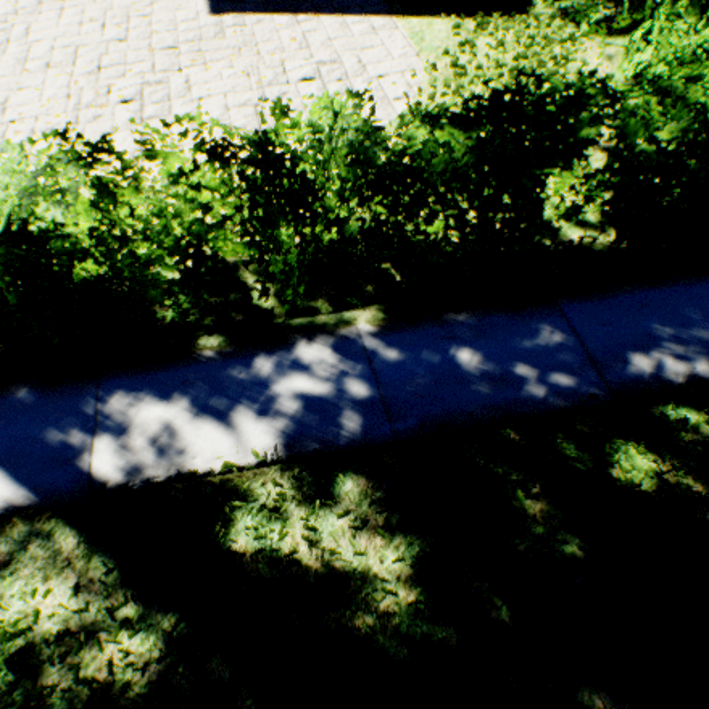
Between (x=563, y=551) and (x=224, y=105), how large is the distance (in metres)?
6.70

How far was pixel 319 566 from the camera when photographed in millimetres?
3221

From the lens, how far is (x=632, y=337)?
15.0ft

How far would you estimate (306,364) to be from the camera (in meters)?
4.26

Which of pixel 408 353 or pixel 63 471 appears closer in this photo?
pixel 63 471

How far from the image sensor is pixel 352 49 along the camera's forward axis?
8.19 m

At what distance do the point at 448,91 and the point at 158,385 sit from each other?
5808 mm

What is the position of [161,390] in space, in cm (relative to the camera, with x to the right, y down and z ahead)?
(-156, 30, 405)

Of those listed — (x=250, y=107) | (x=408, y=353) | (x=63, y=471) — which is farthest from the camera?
(x=250, y=107)

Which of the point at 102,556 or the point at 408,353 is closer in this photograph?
the point at 102,556

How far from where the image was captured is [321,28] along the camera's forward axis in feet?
28.4

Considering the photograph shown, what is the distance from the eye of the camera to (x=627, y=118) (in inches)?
167

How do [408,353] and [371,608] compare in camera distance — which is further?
[408,353]

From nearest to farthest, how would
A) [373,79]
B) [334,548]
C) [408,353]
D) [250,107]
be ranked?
1. [334,548]
2. [408,353]
3. [250,107]
4. [373,79]

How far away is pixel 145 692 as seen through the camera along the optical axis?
2.73m

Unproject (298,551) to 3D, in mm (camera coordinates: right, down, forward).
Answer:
(-368, 1295, 3263)

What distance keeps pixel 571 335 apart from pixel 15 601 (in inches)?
180

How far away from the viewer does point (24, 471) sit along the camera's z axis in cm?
356

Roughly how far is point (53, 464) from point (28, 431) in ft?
1.35

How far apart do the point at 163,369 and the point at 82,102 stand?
16.8ft

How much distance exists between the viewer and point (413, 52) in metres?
8.13

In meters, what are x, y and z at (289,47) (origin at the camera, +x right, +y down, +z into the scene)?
(-1.03, -4.67, 8.21)

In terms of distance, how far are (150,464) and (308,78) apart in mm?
6208
